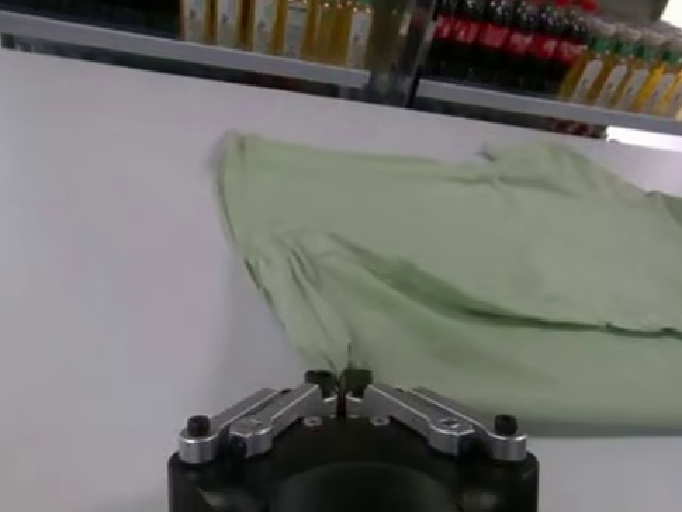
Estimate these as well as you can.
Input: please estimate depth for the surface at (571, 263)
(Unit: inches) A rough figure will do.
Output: 16 inches
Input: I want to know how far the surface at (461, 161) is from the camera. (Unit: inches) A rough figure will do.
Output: 22 inches
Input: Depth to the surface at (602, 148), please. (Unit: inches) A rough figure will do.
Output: 29 inches
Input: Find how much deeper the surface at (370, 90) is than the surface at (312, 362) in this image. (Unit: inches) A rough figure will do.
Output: 33 inches
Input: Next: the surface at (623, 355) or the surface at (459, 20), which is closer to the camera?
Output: the surface at (623, 355)
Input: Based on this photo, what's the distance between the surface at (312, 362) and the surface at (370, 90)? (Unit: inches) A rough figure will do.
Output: 37 inches
